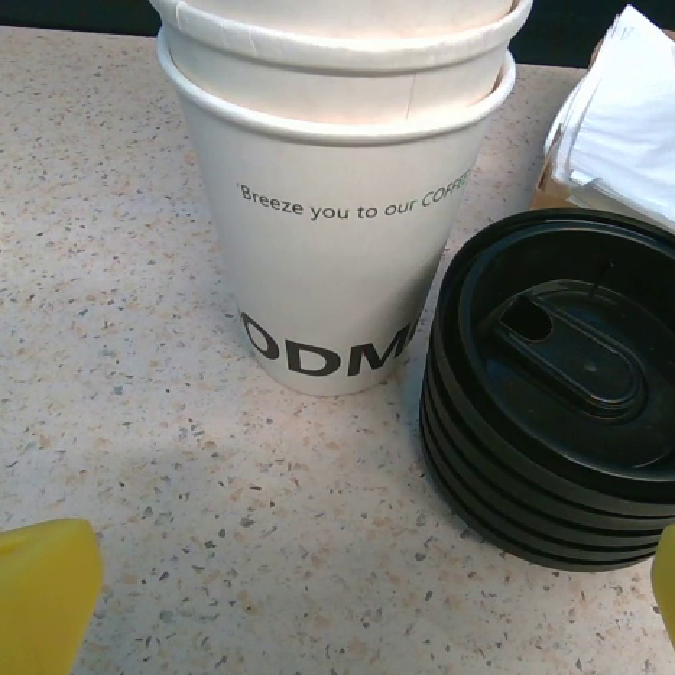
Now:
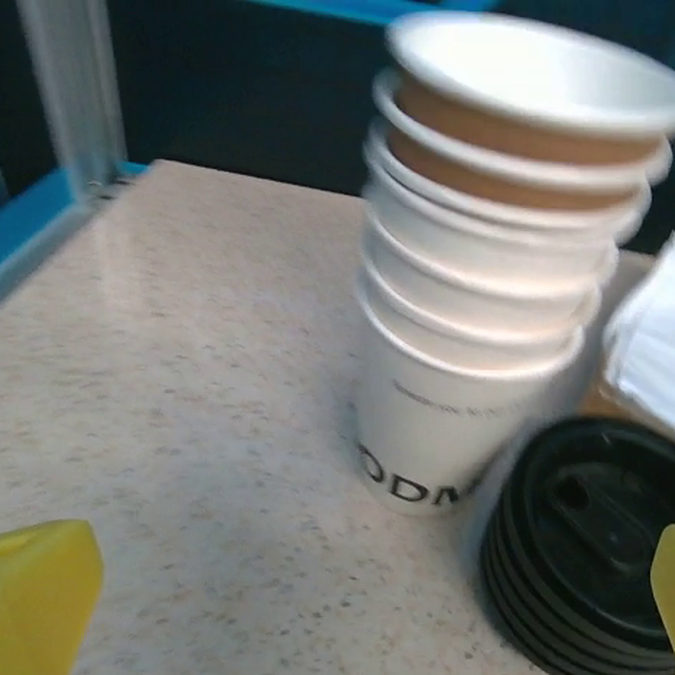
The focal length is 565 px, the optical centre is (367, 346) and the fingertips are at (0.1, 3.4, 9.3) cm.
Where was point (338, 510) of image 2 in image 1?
[229, 406]
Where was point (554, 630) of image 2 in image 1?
[526, 504]
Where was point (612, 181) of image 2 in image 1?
out of view
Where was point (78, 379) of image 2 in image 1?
out of view
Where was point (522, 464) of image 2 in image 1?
[452, 286]
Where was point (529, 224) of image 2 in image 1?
out of view
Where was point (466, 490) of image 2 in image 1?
[390, 347]
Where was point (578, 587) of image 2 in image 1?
[555, 441]
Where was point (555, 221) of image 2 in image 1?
out of view
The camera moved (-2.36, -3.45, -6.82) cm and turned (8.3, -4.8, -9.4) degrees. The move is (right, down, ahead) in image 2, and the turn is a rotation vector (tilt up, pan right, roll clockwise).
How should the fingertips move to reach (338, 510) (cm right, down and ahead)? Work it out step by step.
In image 1: (229, 406)
Lens distortion: small
Without the rotation = (229, 406) rotated by (-8.3, 4.8, 9.4) degrees = (261, 469)
Shift in x = 261 - 338 = -77 px
Pixels from centre = 261 - 367 = -106 px
Depth = (focal length × move right - pixels from centre × move ahead) / shift = (565 × (-2.36) - (-106) × (-6.82)) / (-77) = (-1333.4 - 722.92) / (-77) = -2056.32 / (-77) = 26.7 cm
Right of the camera = (x - centre x) × depth / focal length = (338 - 367) × 26.7 / 565 = -1.4 cm
Down from the camera = (y - centre y) × depth / focal length = (510 - 346) × 26.7 / 565 = 7.8 cm
From the fingertips = (right, down, depth) - fingertips = (-1.4, 7.8, 26.7) - (0.1, 3.4, 9.3) = (-1.5, 4.4, 17.4) cm
Between the fingers? no
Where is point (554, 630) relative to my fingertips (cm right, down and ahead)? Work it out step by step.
In image 1: (526, 504)
Lens distortion: small
Without the rotation = (526, 504) rotated by (-8.3, 4.8, 9.4) degrees = (551, 633)
Shift in x = 551 - 554 = -3 px, too small to triangulate
Depth ≈ 19.3 cm
Right of the camera = (x - centre x) × depth / focal length = (554 - 367) × 19.3 / 565 = 6.4 cm
Down from the camera = (y - centre y) × depth / focal length = (630 - 346) × 19.3 / 565 = 9.7 cm
From the fingertips = (right, down, depth) - fingertips = (6.4, 9.7, 19.3) - (0.1, 3.4, 9.3) = (6.3, 6.3, 10.0) cm
Between the fingers? no
